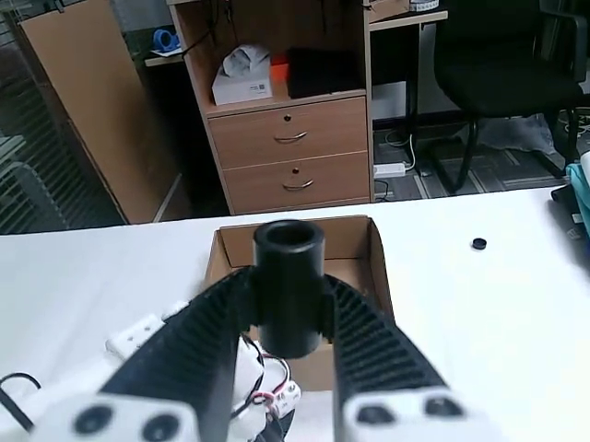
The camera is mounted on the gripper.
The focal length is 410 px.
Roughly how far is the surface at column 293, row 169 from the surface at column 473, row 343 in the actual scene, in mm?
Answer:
roughly 1145 millimetres
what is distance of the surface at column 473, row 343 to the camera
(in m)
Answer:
roughly 0.42 metres
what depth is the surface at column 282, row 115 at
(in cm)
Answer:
roughly 137 centimetres
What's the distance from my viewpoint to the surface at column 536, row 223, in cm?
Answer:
roughly 56 centimetres
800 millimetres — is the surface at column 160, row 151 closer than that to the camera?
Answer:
no
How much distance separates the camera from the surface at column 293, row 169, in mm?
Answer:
roughly 1504 millimetres
